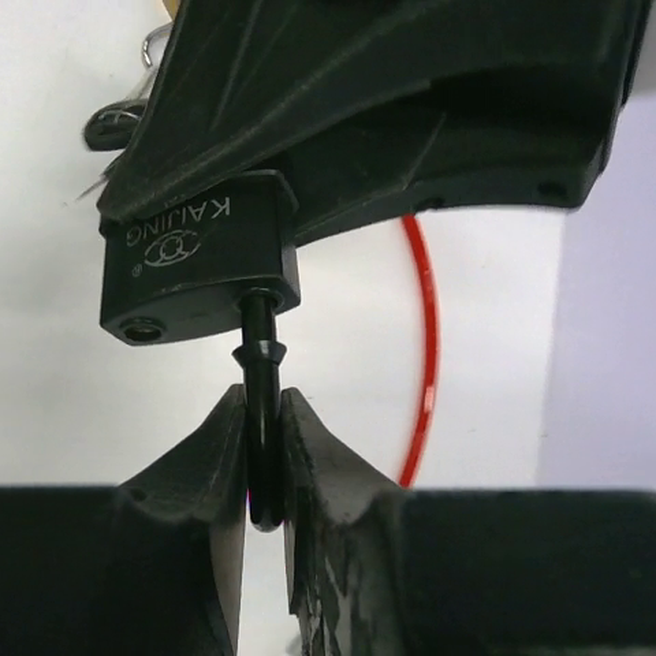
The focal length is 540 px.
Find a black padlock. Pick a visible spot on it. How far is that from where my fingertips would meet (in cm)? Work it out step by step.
Where the fingertips would meet: at (264, 401), depth ≈ 14.9 cm
Black padlock: at (182, 267), depth ≈ 13.0 cm
Ahead = object depth - fingertip depth = 13.0 - 14.9 = -1.9 cm
Right of the fingertips ≈ -2.0 cm
Down from the fingertips ≈ -3.5 cm
Distance = √(ahead² + right² + down²) = √((-1.9)² + (-2.0)² + (-3.5)²) = 4.5 cm
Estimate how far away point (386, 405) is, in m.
0.462
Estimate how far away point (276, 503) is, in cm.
11.6
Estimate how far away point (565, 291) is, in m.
0.654
